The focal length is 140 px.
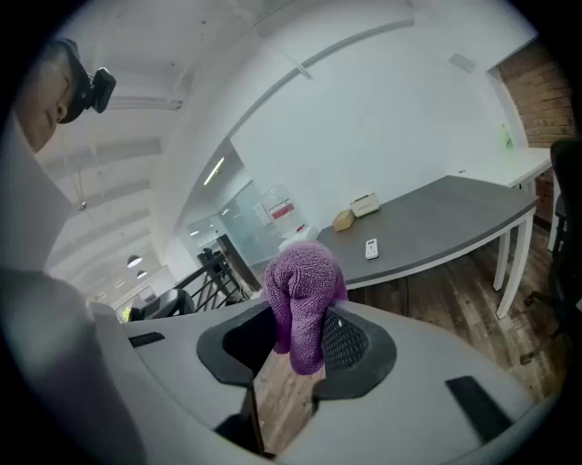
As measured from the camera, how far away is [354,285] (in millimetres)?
429

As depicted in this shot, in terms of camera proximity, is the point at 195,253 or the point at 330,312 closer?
the point at 330,312

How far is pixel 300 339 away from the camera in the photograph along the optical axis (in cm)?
8.3

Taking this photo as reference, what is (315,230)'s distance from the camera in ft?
3.918

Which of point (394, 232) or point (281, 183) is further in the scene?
point (281, 183)

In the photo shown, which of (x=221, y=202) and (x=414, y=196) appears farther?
(x=221, y=202)

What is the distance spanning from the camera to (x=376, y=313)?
68 millimetres

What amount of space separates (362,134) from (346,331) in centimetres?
115.8

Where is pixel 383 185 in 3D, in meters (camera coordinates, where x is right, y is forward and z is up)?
(0.657, 0.897, 0.338)

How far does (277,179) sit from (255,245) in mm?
3120

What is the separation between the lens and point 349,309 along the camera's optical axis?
0.252 ft

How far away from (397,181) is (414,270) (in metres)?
0.809

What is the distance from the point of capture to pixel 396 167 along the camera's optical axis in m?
0.805

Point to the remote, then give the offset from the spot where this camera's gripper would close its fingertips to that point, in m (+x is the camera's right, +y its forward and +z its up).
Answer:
(371, 249), offset (0.320, 0.413, -0.023)

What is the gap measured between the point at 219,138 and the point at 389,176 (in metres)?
1.751

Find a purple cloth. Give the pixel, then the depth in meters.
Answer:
(304,295), 0.081 meters

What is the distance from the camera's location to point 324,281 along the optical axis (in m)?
0.081

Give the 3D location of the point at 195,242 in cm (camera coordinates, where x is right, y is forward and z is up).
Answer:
(-327.0, 389.5, -39.4)

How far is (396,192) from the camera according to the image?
87.4cm
